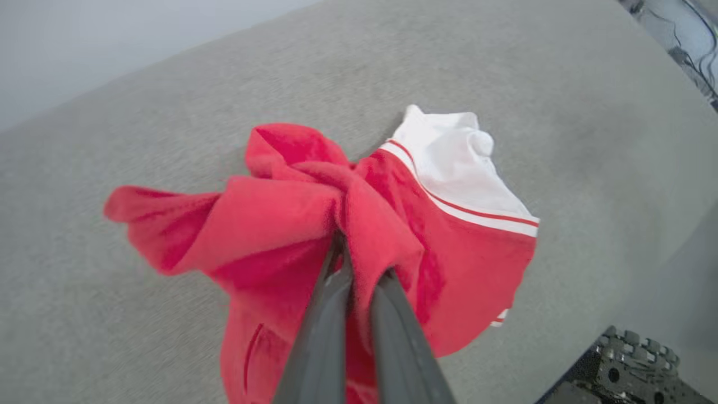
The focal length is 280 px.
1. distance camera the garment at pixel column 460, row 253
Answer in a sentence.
The distance between the lens and the garment at pixel column 460, row 253 is 222 mm.
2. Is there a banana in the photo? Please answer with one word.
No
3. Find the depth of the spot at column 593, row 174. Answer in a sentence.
The spot at column 593, row 174 is at a depth of 305 mm.
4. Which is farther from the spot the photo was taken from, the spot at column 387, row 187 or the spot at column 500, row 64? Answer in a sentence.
Between the spot at column 387, row 187 and the spot at column 500, row 64, the object deeper in the scene is the spot at column 500, row 64.
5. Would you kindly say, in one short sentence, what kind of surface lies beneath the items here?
It is a plain, greyish tabletop.
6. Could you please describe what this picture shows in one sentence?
A dark two-fingered gripper is holding a bunched-up piece of red fabric with a white section and striped trim above a plain grey surface.
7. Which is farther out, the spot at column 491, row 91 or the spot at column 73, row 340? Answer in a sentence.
From the camera's viewpoint, the farther of the spot at column 491, row 91 and the spot at column 73, row 340 is the spot at column 491, row 91.
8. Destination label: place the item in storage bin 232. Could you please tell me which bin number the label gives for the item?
Storage bin 232
